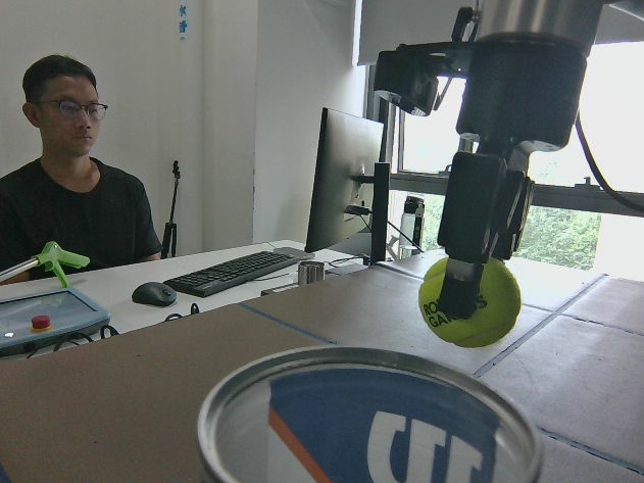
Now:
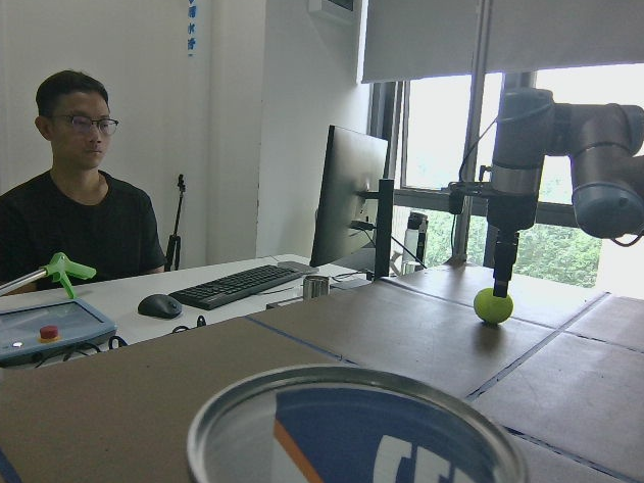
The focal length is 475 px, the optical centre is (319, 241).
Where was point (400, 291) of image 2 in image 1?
[396, 276]
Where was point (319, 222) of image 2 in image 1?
[314, 207]
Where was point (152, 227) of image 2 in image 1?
[146, 214]
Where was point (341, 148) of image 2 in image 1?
[335, 132]
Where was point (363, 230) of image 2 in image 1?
[359, 215]
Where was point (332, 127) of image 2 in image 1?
[325, 109]
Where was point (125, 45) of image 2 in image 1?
[115, 29]
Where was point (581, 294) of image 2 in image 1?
[578, 276]
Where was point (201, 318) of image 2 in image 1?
[194, 305]
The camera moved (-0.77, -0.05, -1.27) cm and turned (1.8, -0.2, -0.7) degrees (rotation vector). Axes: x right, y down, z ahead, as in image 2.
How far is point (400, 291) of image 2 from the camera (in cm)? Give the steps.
Match in image 1: (396, 276)
Lens distortion: small
Without the rotation = (396, 276) rotated by (-1.8, 0.2, 0.7) degrees = (397, 292)
Shift in x = 397 − 400 = -3 px, too small to triangulate
Depth by eye ≈ 104.1 cm
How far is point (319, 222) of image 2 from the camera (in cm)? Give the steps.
Match in image 1: (314, 207)
Lens distortion: small
Without the rotation = (314, 207) rotated by (-1.8, 0.2, 0.7) degrees = (316, 222)
Shift in x = 316 − 319 = -3 px, too small to triangulate
Depth by eye ≈ 104.8 cm
